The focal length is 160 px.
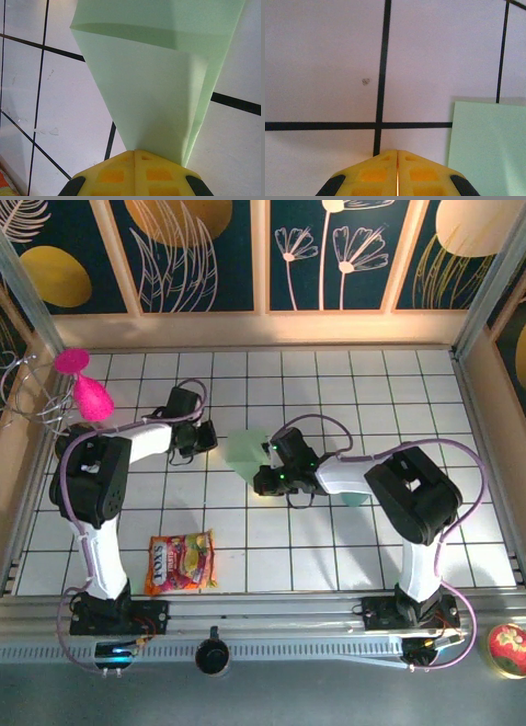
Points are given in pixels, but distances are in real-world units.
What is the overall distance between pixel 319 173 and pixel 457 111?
0.092 m

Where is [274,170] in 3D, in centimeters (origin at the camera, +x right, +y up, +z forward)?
(-5.5, -3.3, 7.3)

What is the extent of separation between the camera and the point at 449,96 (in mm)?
110

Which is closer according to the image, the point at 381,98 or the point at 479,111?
the point at 381,98

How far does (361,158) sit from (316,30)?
0.069 metres

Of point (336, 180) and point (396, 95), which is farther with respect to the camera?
point (396, 95)

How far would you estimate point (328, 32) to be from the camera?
7.8cm

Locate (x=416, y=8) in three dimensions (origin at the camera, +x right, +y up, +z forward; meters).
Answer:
(0.013, 0.054, 0.096)

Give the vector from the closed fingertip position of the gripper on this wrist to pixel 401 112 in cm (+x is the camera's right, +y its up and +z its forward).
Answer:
(0.2, 2.6, 0.3)

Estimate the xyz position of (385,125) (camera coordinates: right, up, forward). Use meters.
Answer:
(-0.005, -0.015, 0.093)

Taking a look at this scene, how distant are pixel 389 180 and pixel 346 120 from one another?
0.126 feet

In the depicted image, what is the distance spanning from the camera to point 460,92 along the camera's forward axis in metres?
0.114

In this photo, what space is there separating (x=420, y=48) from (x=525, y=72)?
11.1 cm

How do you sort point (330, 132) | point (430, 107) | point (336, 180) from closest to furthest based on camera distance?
1. point (336, 180)
2. point (330, 132)
3. point (430, 107)

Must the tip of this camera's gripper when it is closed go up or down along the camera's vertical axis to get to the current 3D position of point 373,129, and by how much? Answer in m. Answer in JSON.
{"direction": "up", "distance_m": 0.017}

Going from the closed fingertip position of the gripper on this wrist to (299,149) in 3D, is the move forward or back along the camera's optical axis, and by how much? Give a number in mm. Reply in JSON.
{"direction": "back", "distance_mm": 18}

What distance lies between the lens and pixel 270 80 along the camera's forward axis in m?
0.070

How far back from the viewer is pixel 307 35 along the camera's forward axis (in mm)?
74

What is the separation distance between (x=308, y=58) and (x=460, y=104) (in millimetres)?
97

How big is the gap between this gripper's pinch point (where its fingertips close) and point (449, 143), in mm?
42

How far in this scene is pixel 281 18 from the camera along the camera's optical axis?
0.070 meters

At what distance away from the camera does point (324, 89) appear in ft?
0.258

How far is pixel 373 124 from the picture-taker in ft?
0.294

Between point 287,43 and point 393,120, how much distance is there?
2.56 inches

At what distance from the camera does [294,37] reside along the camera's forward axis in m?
0.072

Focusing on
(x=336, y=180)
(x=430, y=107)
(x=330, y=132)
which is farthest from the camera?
(x=430, y=107)
